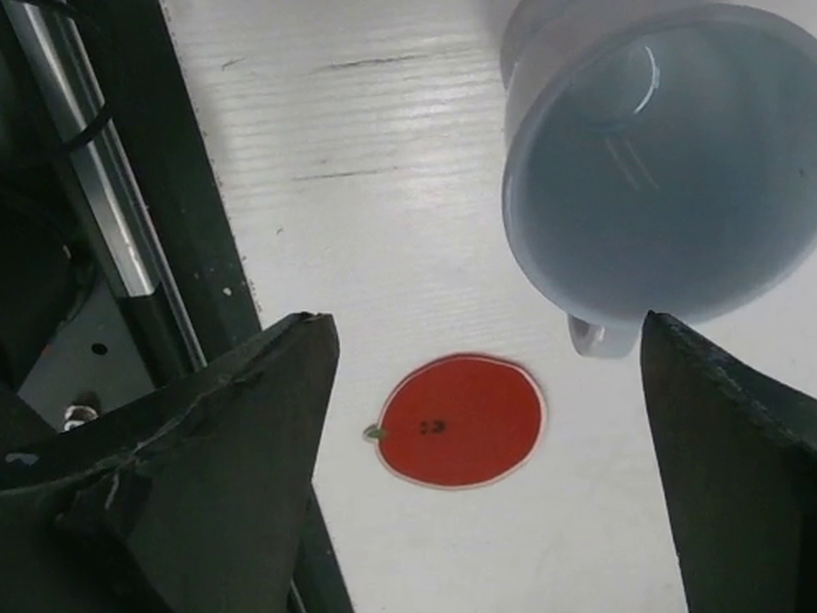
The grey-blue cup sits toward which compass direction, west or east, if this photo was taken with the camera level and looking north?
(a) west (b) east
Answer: b
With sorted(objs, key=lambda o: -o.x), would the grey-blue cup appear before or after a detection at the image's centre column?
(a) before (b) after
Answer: a
